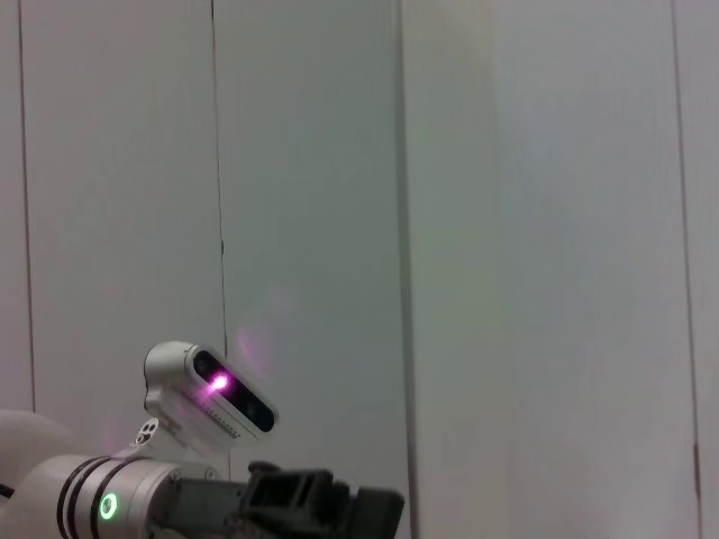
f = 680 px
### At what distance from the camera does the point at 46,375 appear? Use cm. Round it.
142

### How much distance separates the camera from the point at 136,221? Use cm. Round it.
143

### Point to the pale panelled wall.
510,221

